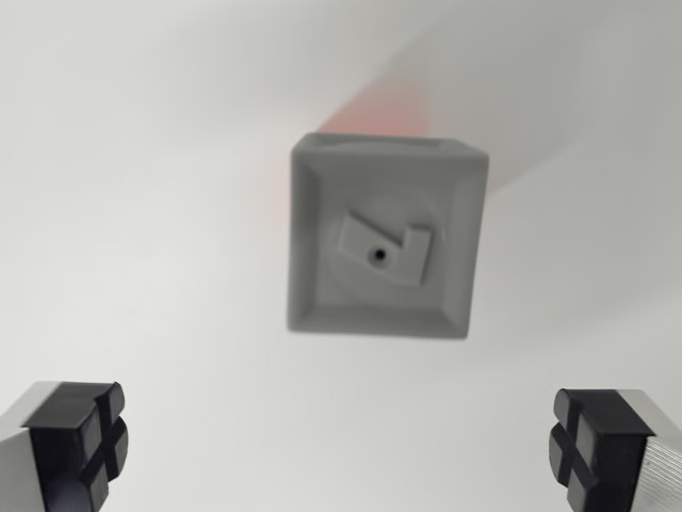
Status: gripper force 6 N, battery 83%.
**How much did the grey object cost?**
I can't tell its price from a photo.

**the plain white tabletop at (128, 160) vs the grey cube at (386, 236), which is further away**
plain white tabletop

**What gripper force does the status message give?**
The status message gives a gripper force of 6 N.

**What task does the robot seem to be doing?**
Reaching for an object to grasp

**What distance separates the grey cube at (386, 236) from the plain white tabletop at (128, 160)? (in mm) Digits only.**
155

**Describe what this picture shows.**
A view from above shows a grey, box-like object with a raised angular shape and a small dark hole inside it, resting on a plain white surface between two black-tipped gripper fingers.

